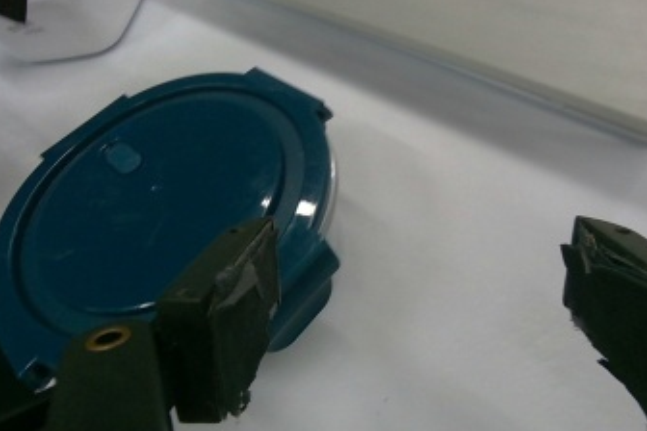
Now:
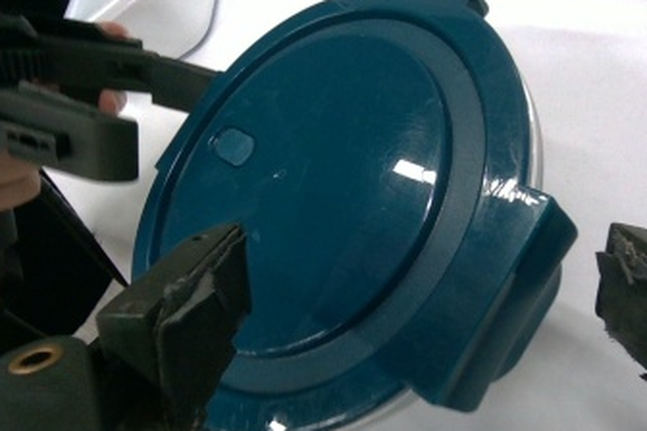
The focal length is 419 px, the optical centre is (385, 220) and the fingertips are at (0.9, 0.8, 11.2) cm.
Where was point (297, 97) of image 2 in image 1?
[185, 136]
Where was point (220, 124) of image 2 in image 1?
[114, 137]
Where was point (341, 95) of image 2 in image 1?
[219, 145]
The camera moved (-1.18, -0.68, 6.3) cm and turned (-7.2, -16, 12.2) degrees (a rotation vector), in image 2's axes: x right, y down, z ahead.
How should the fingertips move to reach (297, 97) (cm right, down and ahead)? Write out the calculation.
In image 1: (185, 136)
Lens distortion: small
Without the rotation = (185, 136) rotated by (7.2, 16, -12.2) degrees = (294, 120)
Shift in y = 120 − 97 = 23 px
Pixels from centre = 120 − 220 = -100 px
Depth = (focal length × move down − pixels from centre × move ahead) / shift = (419 × (-0.68) − (-100) × 6.3) / 23 = (-284.92 − (-630)) / 23 = 345.08 / 23 = 15.0 cm
Right of the camera = (x − centre x) × depth / focal length = (297 − 385) × 15.0 / 419 = -3.2 cm
Down from the camera = (y − centre y) × depth / focal length = (97 − 220) × 15.0 / 419 = -4.4 cm
From the fingertips = (right, down, depth) − fingertips = (-3.2, -4.4, 15.0) − (0.9, 0.8, 11.2) = (-4.1, -5.2, 3.8) cm
Would closing now pinch that exact spot? no
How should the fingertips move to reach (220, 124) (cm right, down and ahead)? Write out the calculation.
In image 1: (114, 137)
Lens distortion: small, but there's too little parallax to triangulate reliably
Depth by eye ≈ 16.3 cm
Right of the camera = (x − centre x) × depth / focal length = (220 − 385) × 16.3 / 419 = -6.4 cm
Down from the camera = (y − centre y) × depth / focal length = (124 − 220) × 16.3 / 419 = -3.7 cm
From the fingertips = (right, down, depth) − fingertips = (-6.4, -3.7, 16.3) − (0.9, 0.8, 11.2) = (-7.3, -4.5, 5.1) cm
Would closing now pinch that exact spot? no
